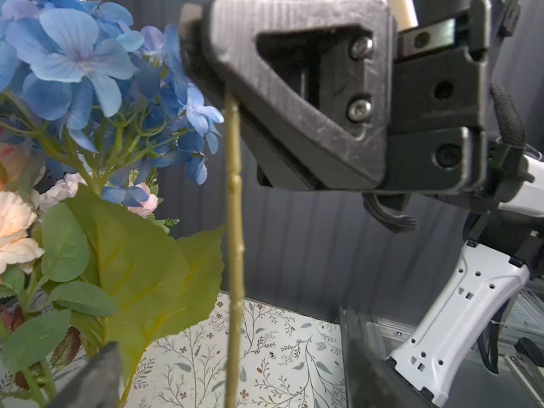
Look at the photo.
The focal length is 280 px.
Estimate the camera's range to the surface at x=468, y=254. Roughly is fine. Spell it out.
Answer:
forty-two centimetres
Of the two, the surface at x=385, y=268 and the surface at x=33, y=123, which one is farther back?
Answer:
the surface at x=385, y=268
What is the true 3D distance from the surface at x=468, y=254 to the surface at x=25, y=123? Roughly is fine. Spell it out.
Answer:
fifty centimetres
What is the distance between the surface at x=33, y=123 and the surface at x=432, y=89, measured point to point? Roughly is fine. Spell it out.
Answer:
nineteen centimetres
